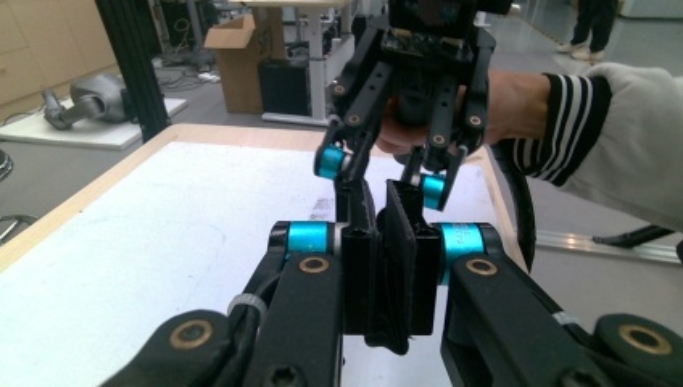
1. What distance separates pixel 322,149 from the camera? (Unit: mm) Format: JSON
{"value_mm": 180}
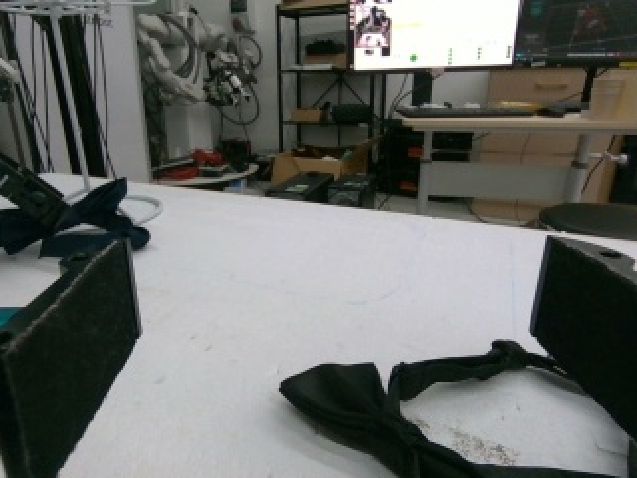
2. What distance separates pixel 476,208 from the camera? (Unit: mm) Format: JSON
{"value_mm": 2679}
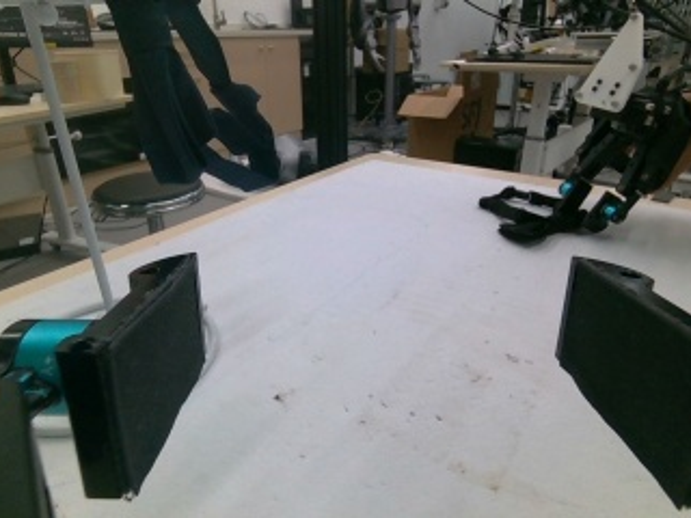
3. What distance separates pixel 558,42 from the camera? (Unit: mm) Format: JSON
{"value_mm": 2246}
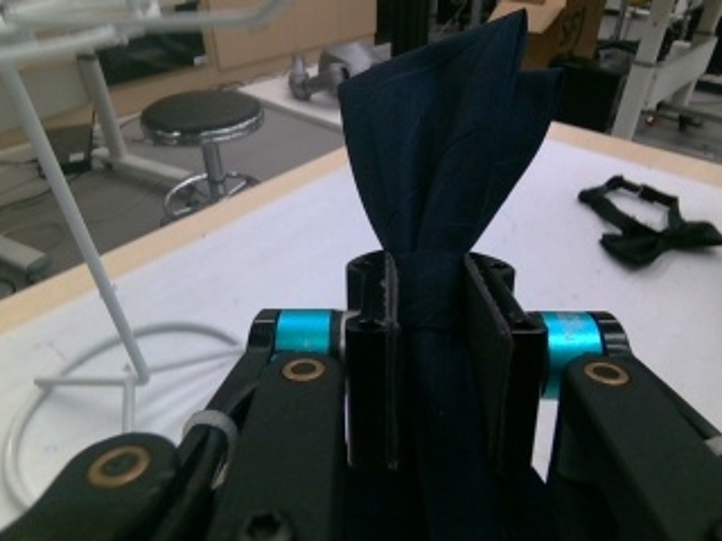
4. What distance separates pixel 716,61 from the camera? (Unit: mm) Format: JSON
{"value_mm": 2659}
